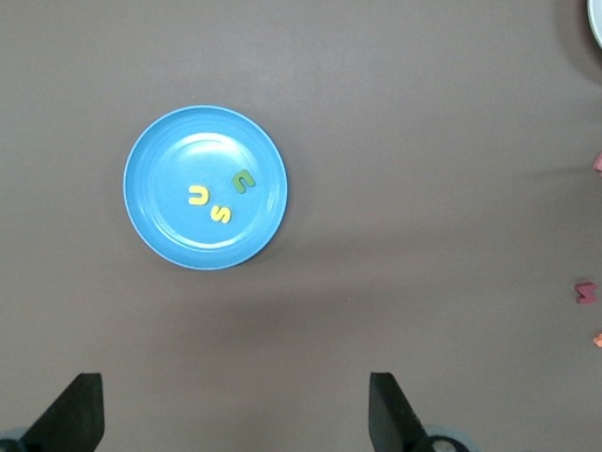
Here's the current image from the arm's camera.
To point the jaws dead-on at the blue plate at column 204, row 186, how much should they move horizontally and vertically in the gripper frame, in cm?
left by 6.6, up by 5.9
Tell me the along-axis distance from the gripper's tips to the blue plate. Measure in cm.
40.1
